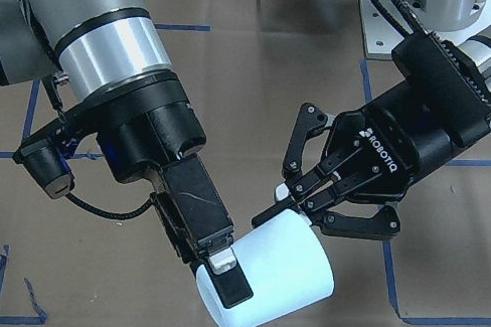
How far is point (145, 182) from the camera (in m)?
0.950
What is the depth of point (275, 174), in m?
0.961
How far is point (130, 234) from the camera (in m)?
0.907
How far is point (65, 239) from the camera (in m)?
0.900
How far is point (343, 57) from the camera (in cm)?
107.7
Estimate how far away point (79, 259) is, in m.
0.891
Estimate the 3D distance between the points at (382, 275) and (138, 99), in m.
0.496
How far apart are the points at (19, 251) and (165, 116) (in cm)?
47.7
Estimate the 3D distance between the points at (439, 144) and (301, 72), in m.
0.545
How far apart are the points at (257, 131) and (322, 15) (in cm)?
24.5
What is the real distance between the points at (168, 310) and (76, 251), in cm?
14.6
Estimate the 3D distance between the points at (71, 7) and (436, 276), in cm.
58.7
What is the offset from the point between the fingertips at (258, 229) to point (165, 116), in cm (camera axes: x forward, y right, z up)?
-4.9, -6.6, 8.2
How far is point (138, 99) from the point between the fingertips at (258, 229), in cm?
13.6
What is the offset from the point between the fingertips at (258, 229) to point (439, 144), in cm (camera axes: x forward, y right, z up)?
-0.9, 13.9, 6.6
